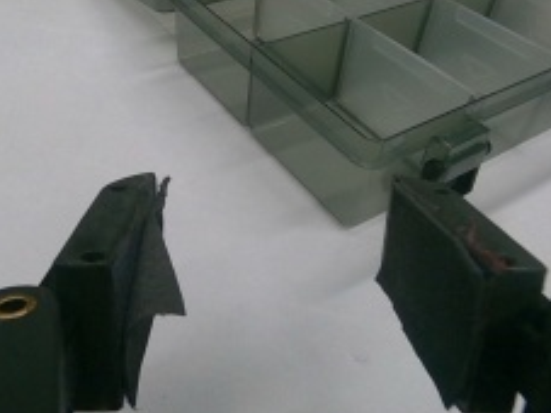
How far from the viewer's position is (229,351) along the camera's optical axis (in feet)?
0.52

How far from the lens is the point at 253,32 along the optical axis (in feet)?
0.89

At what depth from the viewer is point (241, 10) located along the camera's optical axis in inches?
10.17

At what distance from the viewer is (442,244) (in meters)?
0.08

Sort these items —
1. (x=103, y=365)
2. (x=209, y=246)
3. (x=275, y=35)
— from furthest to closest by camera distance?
(x=275, y=35)
(x=209, y=246)
(x=103, y=365)

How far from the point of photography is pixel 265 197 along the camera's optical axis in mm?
199

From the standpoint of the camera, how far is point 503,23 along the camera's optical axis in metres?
0.27

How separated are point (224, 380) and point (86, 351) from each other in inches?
3.32

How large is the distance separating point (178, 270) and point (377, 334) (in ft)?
0.22

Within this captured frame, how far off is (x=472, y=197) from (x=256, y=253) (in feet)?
0.30

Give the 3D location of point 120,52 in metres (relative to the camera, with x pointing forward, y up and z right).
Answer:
(0.255, 0.077, -0.078)

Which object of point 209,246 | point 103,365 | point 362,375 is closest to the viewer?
point 103,365

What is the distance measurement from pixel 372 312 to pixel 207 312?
5.2 centimetres

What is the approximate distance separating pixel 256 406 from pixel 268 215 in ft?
0.23

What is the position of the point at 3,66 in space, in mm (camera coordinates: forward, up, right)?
(236, 66, -129)

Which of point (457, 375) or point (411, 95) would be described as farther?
point (411, 95)

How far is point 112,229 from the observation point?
0.08 meters

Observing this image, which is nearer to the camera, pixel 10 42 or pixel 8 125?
pixel 8 125

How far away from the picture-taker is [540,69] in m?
0.21

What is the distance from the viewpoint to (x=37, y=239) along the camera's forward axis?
17.4 cm

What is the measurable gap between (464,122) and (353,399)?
9.6cm

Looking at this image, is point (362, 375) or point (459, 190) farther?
point (459, 190)

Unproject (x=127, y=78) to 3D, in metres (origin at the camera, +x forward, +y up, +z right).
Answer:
(0.240, 0.060, -0.070)
